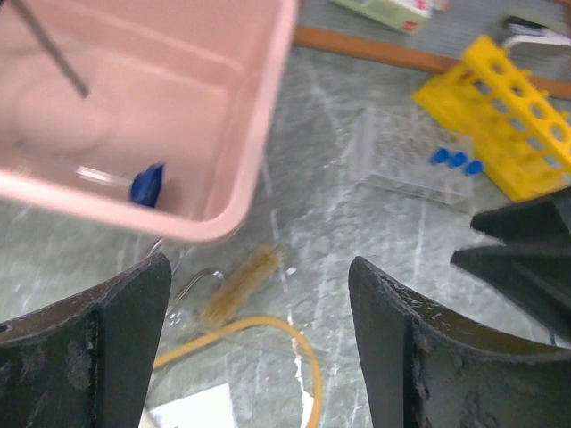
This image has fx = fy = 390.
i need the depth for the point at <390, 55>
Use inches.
It's 18.0 inches away.
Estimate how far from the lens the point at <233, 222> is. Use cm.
About 22.6 centimeters from the camera.
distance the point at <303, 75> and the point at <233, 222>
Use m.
They're about 0.276 meters apart.
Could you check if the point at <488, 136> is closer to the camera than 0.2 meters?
Nope
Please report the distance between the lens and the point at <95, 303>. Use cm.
It's 9.1 centimeters away.
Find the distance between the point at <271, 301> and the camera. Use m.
0.368 meters.
